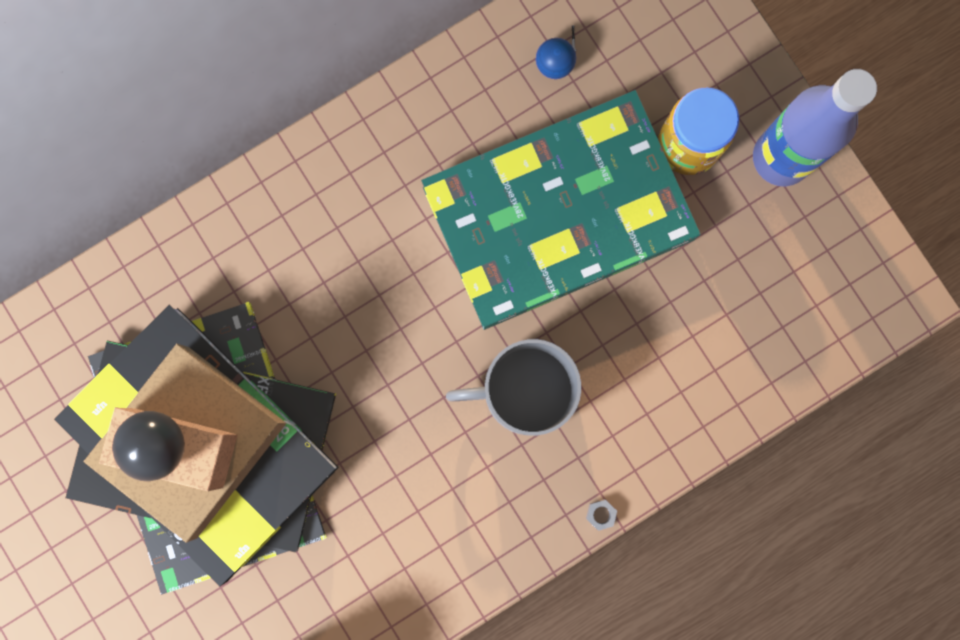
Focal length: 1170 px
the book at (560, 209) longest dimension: 224 mm
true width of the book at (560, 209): 154 mm
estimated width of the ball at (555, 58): 38 mm
